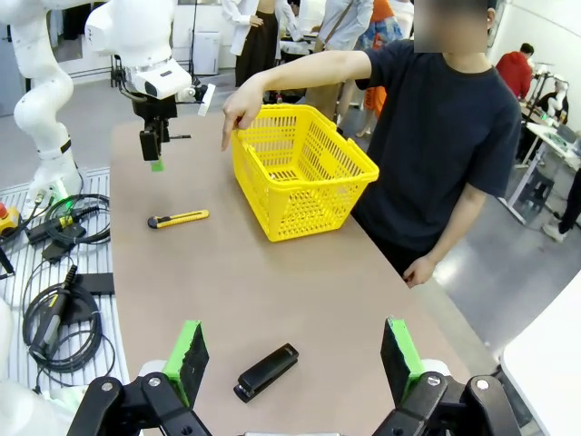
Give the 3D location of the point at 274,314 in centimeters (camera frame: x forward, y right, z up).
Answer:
(60.5, -3.0, -16.6)

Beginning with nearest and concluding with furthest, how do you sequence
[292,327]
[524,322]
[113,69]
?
[292,327], [524,322], [113,69]

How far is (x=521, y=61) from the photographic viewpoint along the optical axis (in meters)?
2.690

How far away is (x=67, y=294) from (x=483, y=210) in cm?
317.9

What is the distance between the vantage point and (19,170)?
2083 mm

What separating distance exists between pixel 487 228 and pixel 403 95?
2336mm

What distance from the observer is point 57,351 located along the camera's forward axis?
1.895 ft

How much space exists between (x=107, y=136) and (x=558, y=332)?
3.188m

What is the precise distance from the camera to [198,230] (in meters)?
0.733

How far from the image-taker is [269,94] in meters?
3.213

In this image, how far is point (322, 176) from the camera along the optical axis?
0.851 metres

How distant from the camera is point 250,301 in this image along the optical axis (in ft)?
2.028

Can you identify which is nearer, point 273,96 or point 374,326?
point 374,326

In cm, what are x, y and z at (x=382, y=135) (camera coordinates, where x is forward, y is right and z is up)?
(90.4, 26.5, 26.0)

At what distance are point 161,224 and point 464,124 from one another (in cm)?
73.0

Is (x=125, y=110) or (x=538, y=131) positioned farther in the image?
(x=125, y=110)

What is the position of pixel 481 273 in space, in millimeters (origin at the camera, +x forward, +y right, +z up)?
(2139, 1407, -350)

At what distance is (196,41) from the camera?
11.461 feet

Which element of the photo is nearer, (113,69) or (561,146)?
(561,146)

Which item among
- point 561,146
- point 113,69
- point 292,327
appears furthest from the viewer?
point 113,69

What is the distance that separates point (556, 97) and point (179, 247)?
5.289 m

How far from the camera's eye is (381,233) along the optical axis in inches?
37.48

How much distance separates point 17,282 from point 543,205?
4028 millimetres
